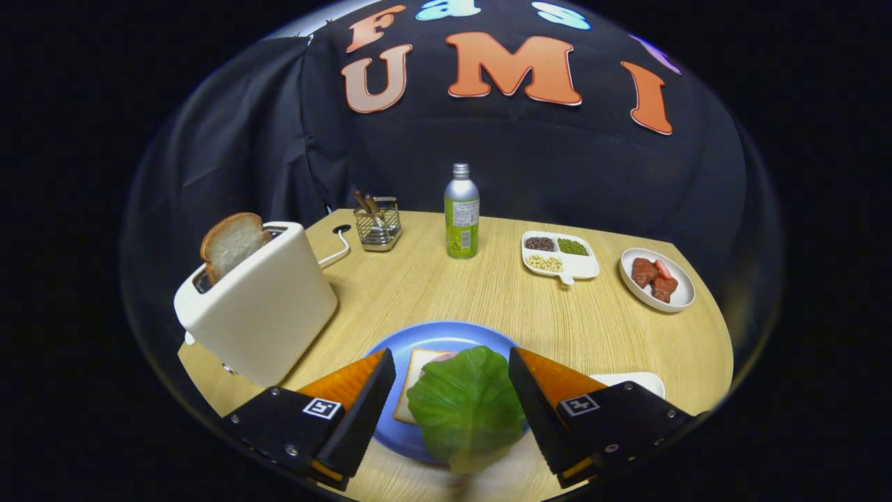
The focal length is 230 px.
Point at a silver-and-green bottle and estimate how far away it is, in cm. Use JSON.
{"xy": [463, 196], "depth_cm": 37.5}
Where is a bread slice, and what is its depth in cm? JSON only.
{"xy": [422, 356], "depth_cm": 23.5}
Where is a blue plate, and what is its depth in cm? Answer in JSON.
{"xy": [444, 335], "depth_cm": 27.4}
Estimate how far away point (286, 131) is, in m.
0.592
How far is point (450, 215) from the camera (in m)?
0.403
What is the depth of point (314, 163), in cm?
77.6
